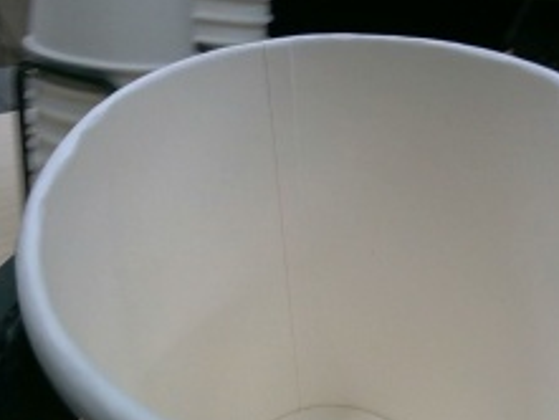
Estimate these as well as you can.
Depth to the point at column 236, row 163, please. Reply in plain English. Answer: Measured from the camera, the point at column 236, row 163 is 10.4 centimeters away.
What is the distance between the camera and the point at column 441, row 345? Reply in plain English. Answer: The camera is separated from the point at column 441, row 345 by 12.8 centimeters.
Give the depth of the point at column 411, row 274 relative to the camera. Reply in plain English. Answer: The distance from the camera to the point at column 411, row 274 is 12.7 centimeters.
Who's farther from the camera here, the point at column 362, row 363 or the point at column 330, row 102? Reply in plain English. Answer: Between the point at column 362, row 363 and the point at column 330, row 102, the one lying at greater depth is the point at column 362, row 363.
Camera distance of the point at column 400, row 64? Reply in plain English. Answer: The picture puts the point at column 400, row 64 at a depth of 10.2 centimeters.
Depth to the point at column 428, row 221, please. Reply in plain English. Answer: The camera depth at the point at column 428, row 221 is 11.5 centimeters.
distance the point at column 330, row 102 and the point at column 441, row 345
Reply in plain English. Answer: Measured in 3D, the distance from the point at column 330, row 102 to the point at column 441, row 345 is 6.3 centimeters.
